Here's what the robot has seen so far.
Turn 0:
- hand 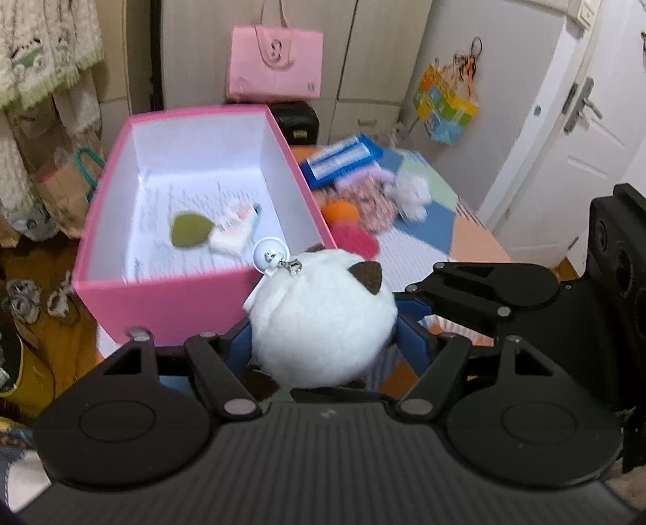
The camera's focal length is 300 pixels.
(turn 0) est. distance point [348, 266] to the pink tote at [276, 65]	971 millimetres
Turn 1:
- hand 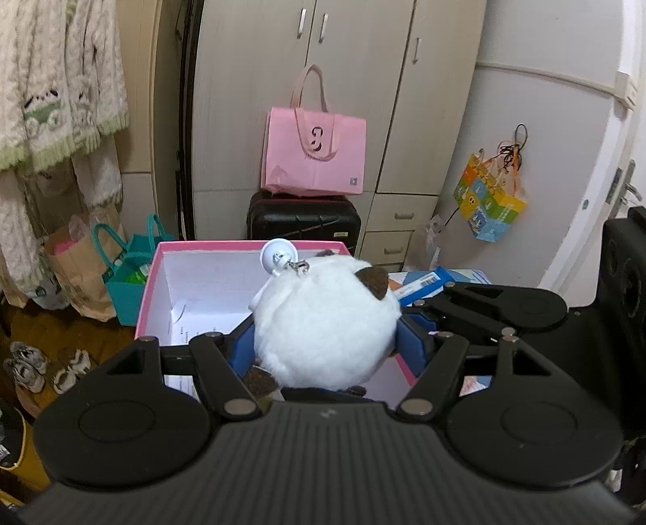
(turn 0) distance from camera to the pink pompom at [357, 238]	353 millimetres
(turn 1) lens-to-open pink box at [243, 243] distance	312 millimetres
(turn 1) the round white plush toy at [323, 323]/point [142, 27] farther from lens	Point [142, 27]
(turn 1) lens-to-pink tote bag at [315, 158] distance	911 millimetres
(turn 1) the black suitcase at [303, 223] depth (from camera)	918 millimetres
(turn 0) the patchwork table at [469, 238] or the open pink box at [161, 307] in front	The open pink box
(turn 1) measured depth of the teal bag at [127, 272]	848 millimetres
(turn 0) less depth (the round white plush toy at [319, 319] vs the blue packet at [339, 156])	The round white plush toy
